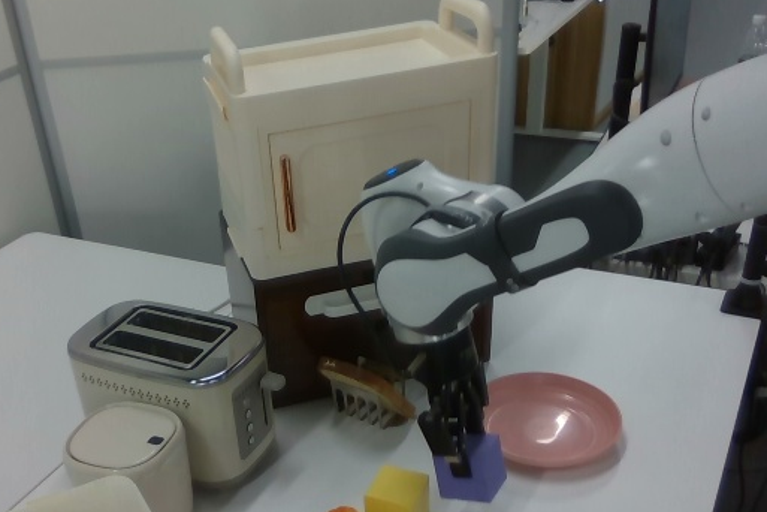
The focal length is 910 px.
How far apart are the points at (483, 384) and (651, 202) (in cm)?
42.0
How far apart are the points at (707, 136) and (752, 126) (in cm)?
3.0
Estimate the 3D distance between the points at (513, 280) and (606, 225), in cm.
9.1
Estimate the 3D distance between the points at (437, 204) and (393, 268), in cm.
11.4
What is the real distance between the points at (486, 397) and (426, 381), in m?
0.119
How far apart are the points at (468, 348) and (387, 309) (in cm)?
17.8
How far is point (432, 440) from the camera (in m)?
0.985
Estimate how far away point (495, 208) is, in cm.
84.1
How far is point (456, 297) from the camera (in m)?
0.782
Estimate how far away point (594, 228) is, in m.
0.684
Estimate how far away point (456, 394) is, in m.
0.996
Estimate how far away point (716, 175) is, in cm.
63.7
